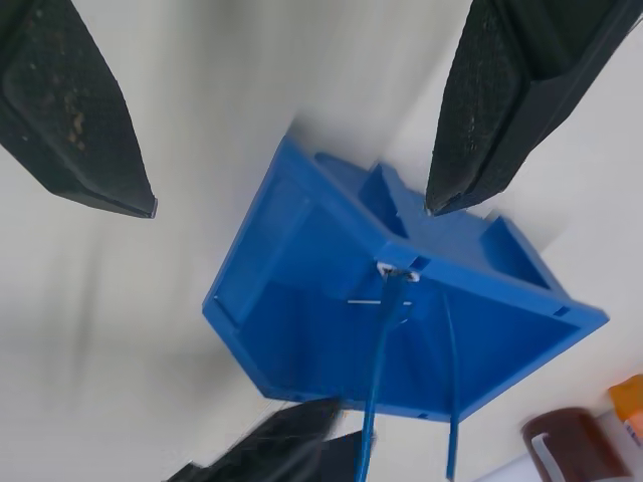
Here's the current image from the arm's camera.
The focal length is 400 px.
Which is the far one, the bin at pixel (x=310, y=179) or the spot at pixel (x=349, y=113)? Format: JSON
{"value": "spot at pixel (x=349, y=113)"}
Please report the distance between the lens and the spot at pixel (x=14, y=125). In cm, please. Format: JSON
{"value_cm": 6.0}
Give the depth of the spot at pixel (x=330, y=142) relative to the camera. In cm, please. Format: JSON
{"value_cm": 20.7}
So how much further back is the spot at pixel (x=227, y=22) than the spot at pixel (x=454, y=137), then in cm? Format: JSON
{"value_cm": 8.2}
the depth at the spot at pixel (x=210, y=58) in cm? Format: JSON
{"value_cm": 17.2}
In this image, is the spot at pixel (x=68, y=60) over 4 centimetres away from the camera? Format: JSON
{"value": true}
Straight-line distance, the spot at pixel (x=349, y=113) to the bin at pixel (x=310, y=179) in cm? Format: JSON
{"value_cm": 5.5}
